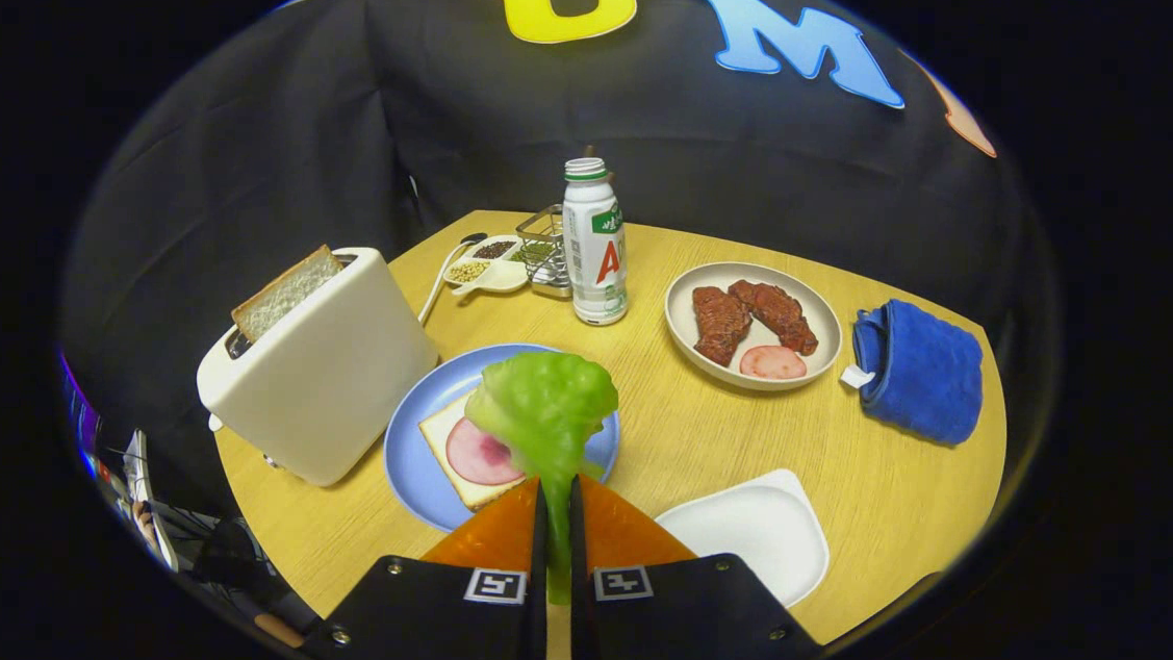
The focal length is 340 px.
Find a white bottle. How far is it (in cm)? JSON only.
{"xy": [595, 239], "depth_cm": 30.5}
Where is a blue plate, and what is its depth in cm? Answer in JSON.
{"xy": [427, 405], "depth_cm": 30.4}
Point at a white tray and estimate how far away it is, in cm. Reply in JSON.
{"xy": [754, 530], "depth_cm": 16.6}
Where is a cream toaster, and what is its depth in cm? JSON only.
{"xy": [323, 367], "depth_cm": 22.4}
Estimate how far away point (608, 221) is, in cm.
29.4
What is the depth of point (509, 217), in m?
0.71
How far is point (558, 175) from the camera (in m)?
0.64
